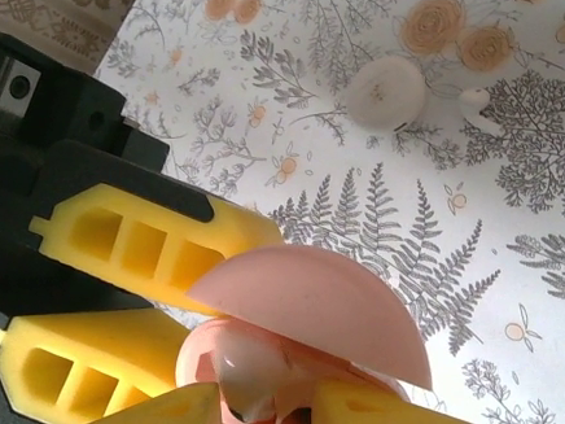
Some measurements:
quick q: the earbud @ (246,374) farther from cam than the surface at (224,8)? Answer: No
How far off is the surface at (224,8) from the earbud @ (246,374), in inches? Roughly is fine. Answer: 17 inches
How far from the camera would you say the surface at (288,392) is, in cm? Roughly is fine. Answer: 9 centimetres
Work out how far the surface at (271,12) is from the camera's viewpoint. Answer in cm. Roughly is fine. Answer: 41 centimetres
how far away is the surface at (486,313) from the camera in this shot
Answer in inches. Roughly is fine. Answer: 10 inches
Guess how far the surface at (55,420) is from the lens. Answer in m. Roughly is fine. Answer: 0.11 metres
